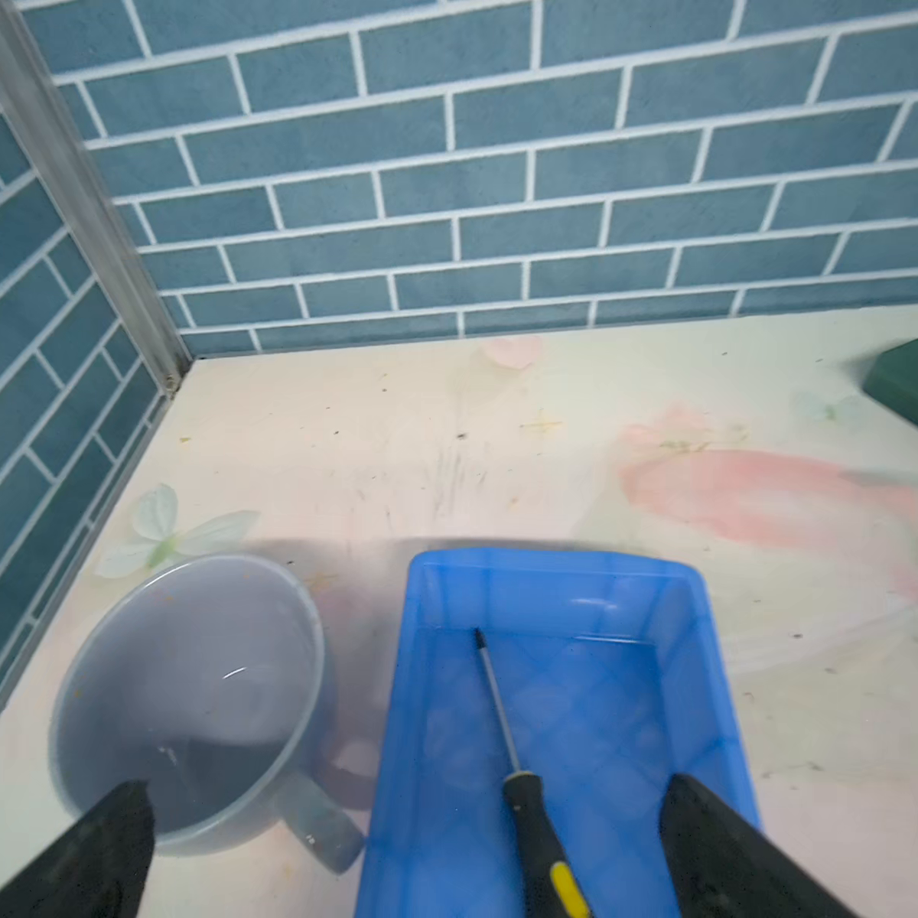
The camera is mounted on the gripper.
Input: camera view, up or down, to get the fingers pointed at the small screwdriver @ (551, 887)
Output: down
Input: Which way, and how far, should the hand shift sideways to be centered on the small screwdriver @ (551, 887)? No need to be exact. Say it as you would aloud.
Output: right five centimetres
Input: Lateral offset direction of the shallow bright blue plastic bin @ (597, 623) relative to the TCP: left or right?
Output: right
Input: In the left-right direction, how far is the thin metal shaft @ (474, 629) from the fingers? No need to be exact. Say it as you would aloud.
Output: right four centimetres
Input: Would the gripper still be short of the thin metal shaft @ (474, 629) after advancing 12 centimetres in the direction it points? Yes or no?
Output: yes
